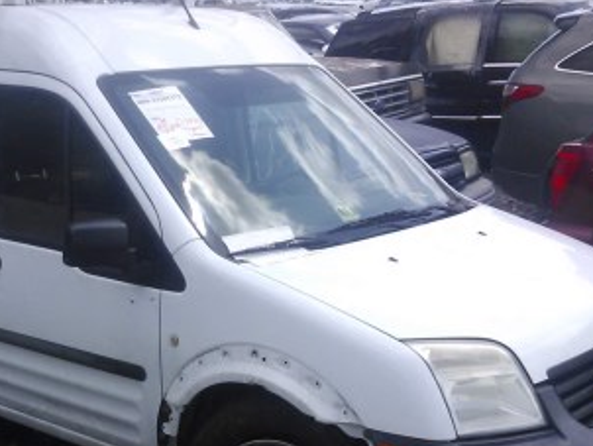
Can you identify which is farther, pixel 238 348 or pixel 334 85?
pixel 334 85

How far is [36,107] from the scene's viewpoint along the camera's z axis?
14.8 feet

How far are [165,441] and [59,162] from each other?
1201 millimetres

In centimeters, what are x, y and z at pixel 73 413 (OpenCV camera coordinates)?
(-92, 78, 445)

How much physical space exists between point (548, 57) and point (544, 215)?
179cm

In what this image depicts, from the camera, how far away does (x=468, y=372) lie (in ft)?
11.7

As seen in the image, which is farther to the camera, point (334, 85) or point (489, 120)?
point (489, 120)

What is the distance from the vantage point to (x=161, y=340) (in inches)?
159

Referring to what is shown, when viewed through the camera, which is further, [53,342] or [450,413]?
[53,342]

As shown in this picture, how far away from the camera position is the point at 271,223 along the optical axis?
425cm

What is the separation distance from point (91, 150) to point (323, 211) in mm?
952

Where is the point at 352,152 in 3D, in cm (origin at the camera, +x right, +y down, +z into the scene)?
(24, -31, 491)

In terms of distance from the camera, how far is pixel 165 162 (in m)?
4.19

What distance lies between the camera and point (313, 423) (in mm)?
3688

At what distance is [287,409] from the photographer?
375 centimetres

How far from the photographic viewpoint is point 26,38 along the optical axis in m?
4.53

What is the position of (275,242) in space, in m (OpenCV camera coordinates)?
(-0.08, 0.07, 4.15)

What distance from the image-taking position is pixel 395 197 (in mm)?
4799

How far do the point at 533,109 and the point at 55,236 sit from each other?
16.6 feet

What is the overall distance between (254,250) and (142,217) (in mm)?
435

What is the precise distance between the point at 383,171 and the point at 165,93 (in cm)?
107

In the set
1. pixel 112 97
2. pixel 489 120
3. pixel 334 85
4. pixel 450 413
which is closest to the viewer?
pixel 450 413

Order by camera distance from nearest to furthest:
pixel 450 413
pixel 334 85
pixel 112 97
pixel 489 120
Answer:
pixel 450 413
pixel 112 97
pixel 334 85
pixel 489 120
